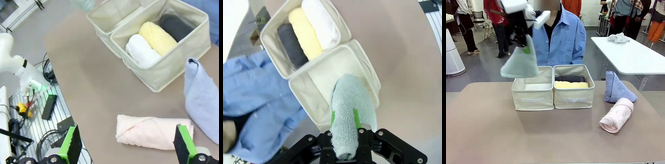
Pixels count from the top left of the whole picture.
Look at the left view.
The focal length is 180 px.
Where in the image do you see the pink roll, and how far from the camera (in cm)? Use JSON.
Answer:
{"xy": [152, 131], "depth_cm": 43.6}

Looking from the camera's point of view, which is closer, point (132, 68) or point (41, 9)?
point (132, 68)

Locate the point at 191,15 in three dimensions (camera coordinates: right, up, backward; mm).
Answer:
(281, 235, -533)

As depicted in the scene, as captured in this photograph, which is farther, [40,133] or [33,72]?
[33,72]

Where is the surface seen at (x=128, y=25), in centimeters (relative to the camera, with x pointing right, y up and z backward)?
(6.5, 20.2, -59.9)

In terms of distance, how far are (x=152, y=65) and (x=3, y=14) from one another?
14.727 ft

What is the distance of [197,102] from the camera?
1.293 ft

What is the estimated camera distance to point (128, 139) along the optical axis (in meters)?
0.473

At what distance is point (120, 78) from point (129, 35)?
0.165 m

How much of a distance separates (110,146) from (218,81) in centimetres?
41.5

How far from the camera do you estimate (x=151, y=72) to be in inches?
18.83

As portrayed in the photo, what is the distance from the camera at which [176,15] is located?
612mm

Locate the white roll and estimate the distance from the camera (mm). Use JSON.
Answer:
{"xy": [142, 51], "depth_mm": 576}

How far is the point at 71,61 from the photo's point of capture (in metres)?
0.834

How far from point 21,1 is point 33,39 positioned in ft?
4.871

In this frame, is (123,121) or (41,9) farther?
(41,9)

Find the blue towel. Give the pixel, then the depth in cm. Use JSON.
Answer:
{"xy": [208, 102], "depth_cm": 37.2}

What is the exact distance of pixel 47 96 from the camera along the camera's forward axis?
100.5 cm

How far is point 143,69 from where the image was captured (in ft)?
1.550

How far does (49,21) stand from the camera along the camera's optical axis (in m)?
3.110
